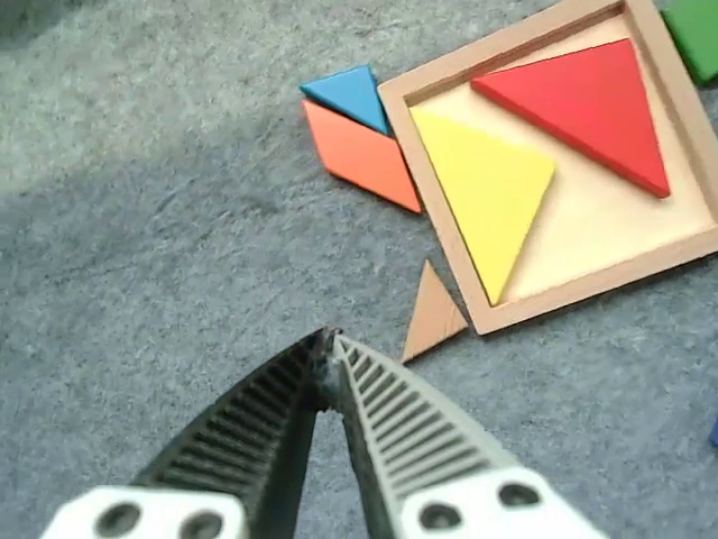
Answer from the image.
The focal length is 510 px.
Prompt: Distance between the spot at (251, 93) and the spot at (220, 270) please
[A] 8.5 cm
[B] 5.1 cm
Response: A

Prompt: Distance between the spot at (119, 244) and the spot at (227, 469) please
[A] 20.1 cm
[B] 12.1 cm
[C] 7.3 cm
[D] 4.4 cm
Response: A

Prompt: Distance between the spot at (230, 441) and the spot at (623, 26) please
[A] 13.0 cm
[B] 40.6 cm
[C] 23.0 cm
Response: C

Prompt: What's the distance to the spot at (230, 441) from the camera position?
[A] 8.8 cm
[B] 4.5 cm
Response: A

